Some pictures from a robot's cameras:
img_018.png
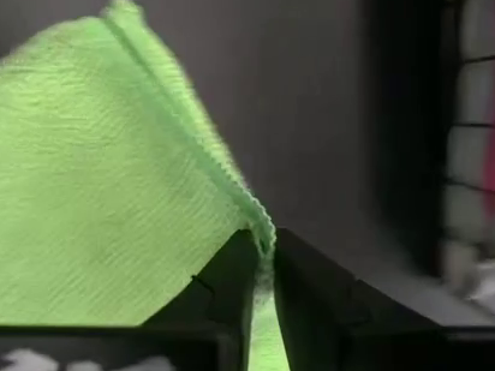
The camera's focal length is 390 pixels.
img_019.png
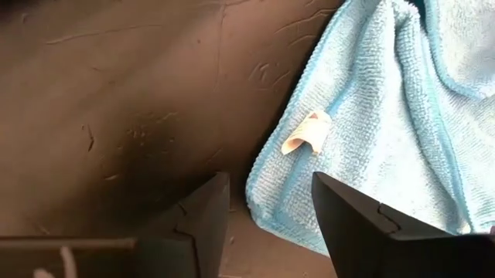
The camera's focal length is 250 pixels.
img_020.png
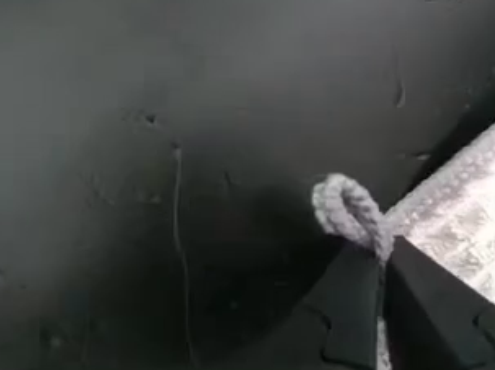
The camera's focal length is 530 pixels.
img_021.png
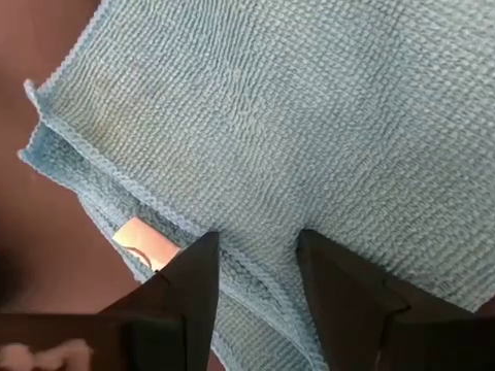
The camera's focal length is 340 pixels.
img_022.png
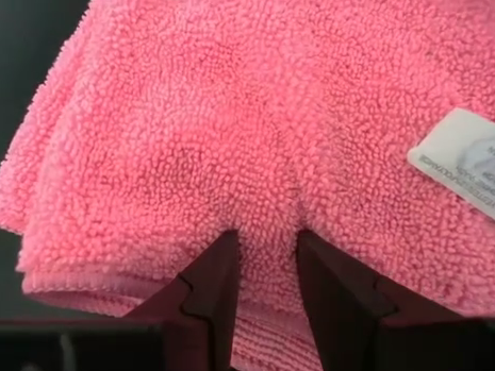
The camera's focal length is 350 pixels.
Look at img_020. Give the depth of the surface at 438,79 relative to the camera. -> Roughly 4.2 in from the viewpoint.
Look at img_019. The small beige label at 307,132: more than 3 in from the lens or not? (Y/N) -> Y.
